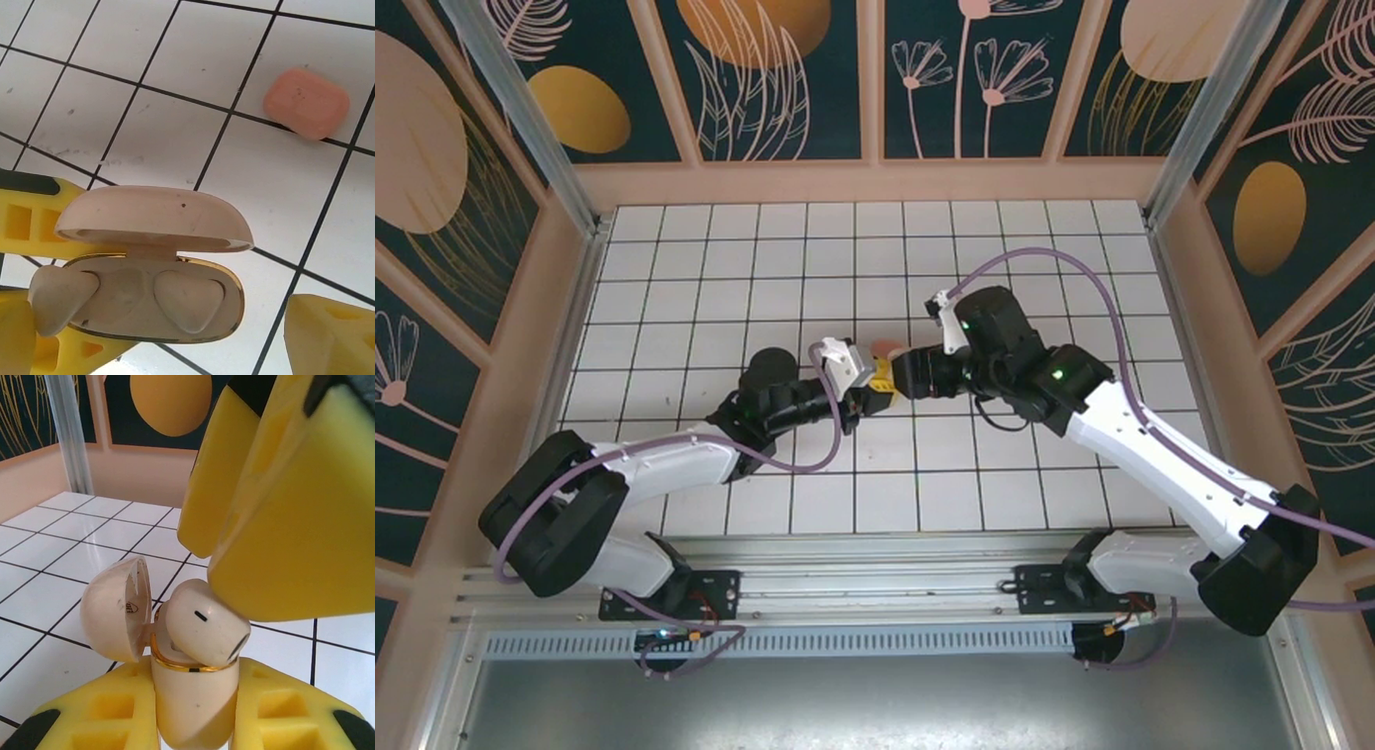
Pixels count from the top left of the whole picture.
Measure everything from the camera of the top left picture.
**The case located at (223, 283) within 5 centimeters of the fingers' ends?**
Yes

